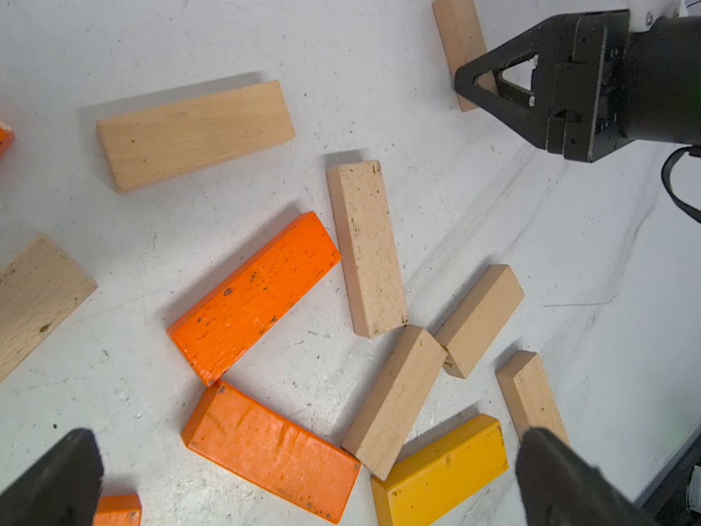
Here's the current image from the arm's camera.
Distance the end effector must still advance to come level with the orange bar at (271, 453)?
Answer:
68 millimeters.
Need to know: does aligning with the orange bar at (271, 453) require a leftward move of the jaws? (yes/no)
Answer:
Yes.
